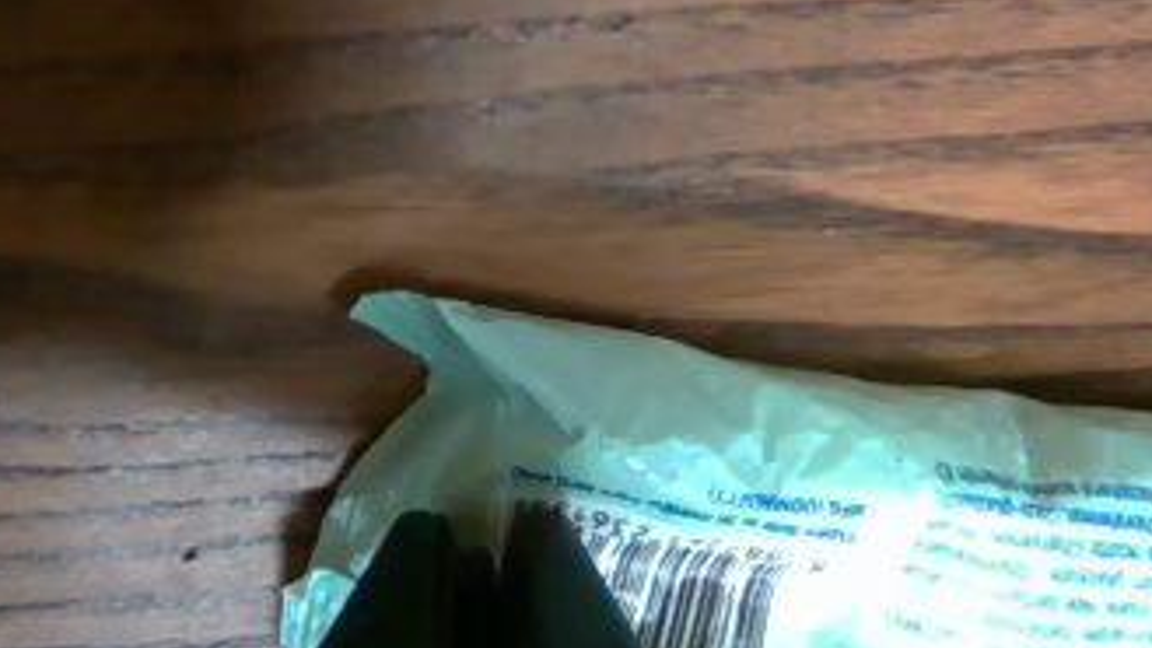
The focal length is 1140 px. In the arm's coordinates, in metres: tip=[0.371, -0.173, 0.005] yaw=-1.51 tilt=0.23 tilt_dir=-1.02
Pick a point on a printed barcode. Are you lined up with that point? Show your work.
Printed barcode: pixel (698, 597)
Going straight down, the gripper lands at: (423, 480)
Gap right in the picture ≈ 0.020 m
Gap up in the picture ≈ -0.001 m
Picture right, in the arm's axes = (cos(yaw), sin(yaw)) = (cos(-1.51), sin(-1.51)) = (0.061, -0.998)
Picture up, in the arm's axes = (-sin(yaw), cos(yaw)) = (0.998, 0.061)
Move = gap right × picture right + gap up × picture up = 0.020 × (0.061, -0.998) + (-0.001) × (0.998, 0.061) = (0.000, -0.020) m
New position = tip + move = (0.371, -0.173) + (0.000, -0.020) = (0.371, -0.193) m
Distance to move = √(0.000² + (-0.020)²) = 0.02000 m
Lined up (within 0.02 m)? 0.02000 ≥ 0.02, so no
